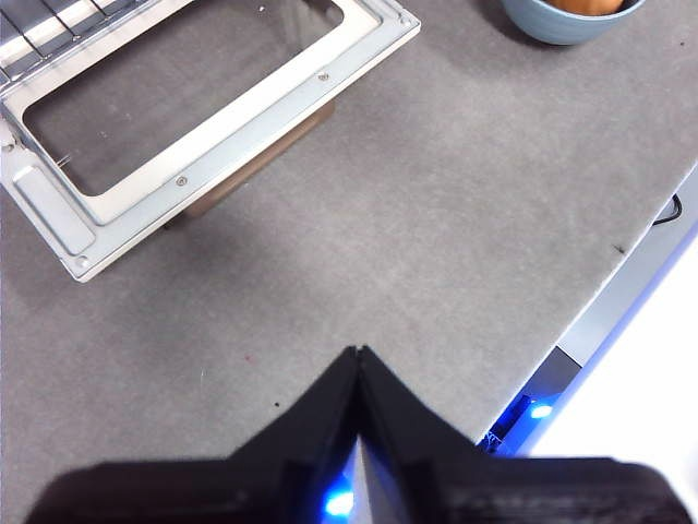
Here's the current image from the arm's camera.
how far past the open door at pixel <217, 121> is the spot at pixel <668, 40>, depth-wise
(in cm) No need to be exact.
About 10 cm.
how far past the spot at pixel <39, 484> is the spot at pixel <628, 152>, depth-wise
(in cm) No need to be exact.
About 9 cm.
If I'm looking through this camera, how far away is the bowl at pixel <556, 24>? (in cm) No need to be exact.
About 37 cm.
